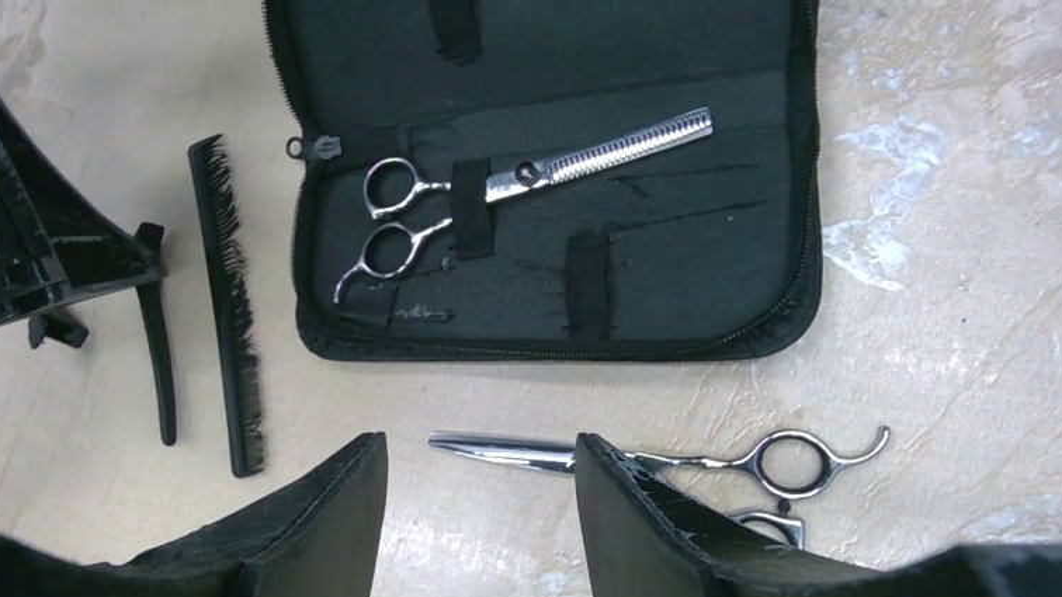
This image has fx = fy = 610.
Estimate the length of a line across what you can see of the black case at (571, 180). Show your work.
True size ≈ 20.9 cm
Endpoints: (305, 180), (816, 180)
Apparent size = 816 − 305 = 511 px
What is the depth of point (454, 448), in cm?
25.6
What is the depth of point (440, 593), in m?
0.258
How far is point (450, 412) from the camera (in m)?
0.260
